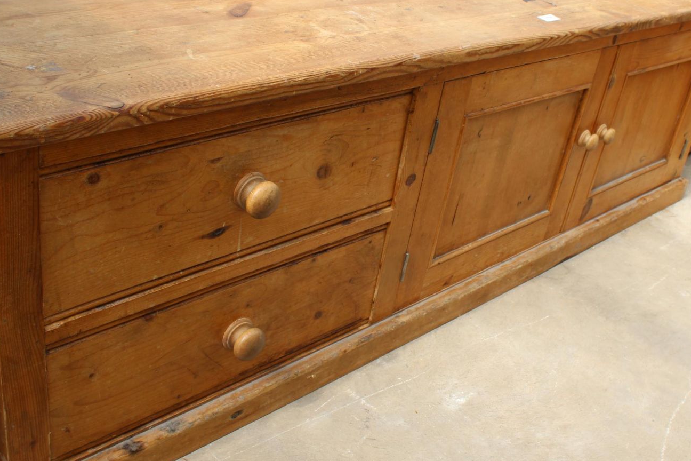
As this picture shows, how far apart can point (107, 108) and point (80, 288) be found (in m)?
0.27

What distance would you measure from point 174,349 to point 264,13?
0.55 metres

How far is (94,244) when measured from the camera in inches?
43.7

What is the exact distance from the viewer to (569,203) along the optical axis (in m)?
2.02

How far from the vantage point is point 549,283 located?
2.05 meters

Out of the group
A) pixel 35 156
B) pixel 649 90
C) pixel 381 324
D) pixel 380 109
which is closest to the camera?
pixel 35 156

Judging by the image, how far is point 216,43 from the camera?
1.21 metres

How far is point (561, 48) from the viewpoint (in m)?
1.60

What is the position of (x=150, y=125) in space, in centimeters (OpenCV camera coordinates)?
(-25, -13, 107)

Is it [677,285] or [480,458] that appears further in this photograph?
[677,285]

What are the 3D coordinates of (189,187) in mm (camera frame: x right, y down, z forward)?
(-216, -61, 1169)

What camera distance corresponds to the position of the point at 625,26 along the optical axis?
1664mm

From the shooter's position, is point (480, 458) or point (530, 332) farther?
point (530, 332)

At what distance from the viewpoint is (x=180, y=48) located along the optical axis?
117 cm

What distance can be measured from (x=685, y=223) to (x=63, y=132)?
1953mm

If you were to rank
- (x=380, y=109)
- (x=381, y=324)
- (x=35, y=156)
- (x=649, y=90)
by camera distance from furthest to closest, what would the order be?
(x=649, y=90)
(x=381, y=324)
(x=380, y=109)
(x=35, y=156)

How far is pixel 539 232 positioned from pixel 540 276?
0.43 feet

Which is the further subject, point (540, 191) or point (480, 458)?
point (540, 191)

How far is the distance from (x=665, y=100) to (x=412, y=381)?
1026 millimetres

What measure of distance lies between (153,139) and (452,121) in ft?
2.03

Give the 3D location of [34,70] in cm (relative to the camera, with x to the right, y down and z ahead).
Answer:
(-38, -20, 105)

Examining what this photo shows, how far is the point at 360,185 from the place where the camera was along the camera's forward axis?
1429 mm

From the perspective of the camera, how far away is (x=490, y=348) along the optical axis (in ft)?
5.90
